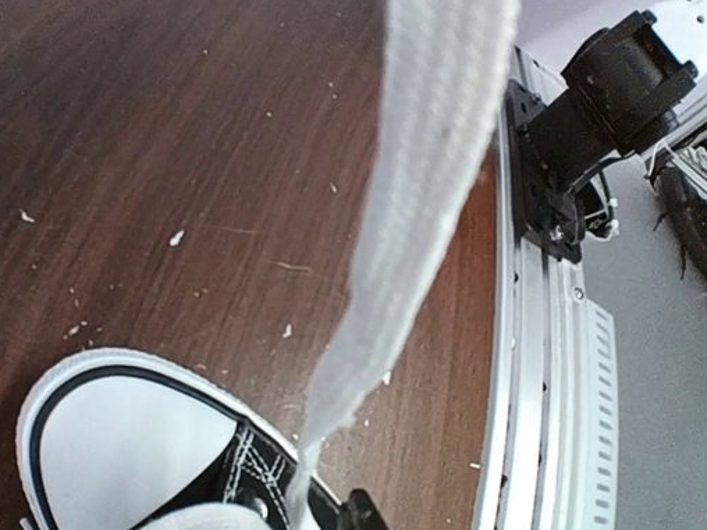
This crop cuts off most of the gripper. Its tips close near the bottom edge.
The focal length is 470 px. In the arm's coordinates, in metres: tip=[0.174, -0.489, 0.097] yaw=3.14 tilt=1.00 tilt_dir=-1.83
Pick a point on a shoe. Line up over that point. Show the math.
Shoe: at (128, 441)
Going straight down, the gripper lands at: (219, 509)
Offset right in the image ~ -0.037 m
Offset up in the image ~ 0.017 m
Image right, in the arm's axes = (cos(yaw), sin(yaw)) = (cos(3.14), sin(3.14)) = (-1.000, 0.002)
Image up, in the arm's axes = (-sin(yaw), cos(yaw)) = (-0.002, -1.000)
Move = offset right * image right + offset up * image up = -0.037 * (-1.000, 0.002) + 0.017 * (-0.002, -1.000) = (0.037, -0.017) m
Target = tip + move = (0.174, -0.489) + (0.037, -0.017) = (0.211, -0.506) m
Length of the move = sqrt(0.037**2 + (-0.017)**2) = 0.041 m
Lined up before the move (within 0.02 m)? 0.041 >= 0.02, so no
